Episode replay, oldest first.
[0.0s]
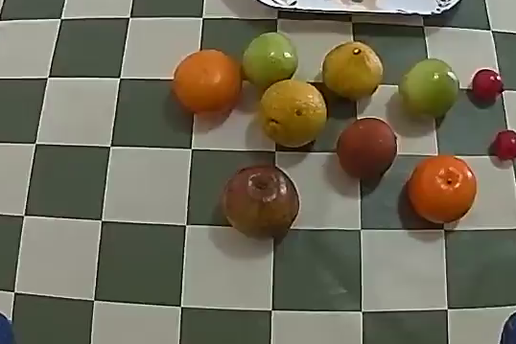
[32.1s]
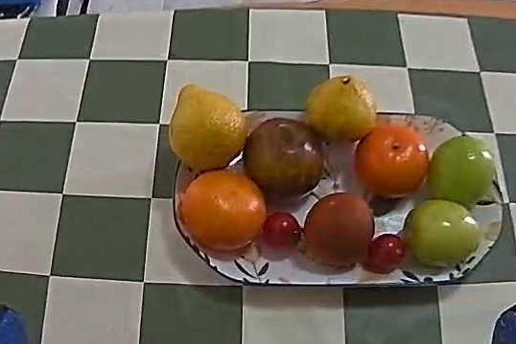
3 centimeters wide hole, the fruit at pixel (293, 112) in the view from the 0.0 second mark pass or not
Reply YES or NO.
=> NO.
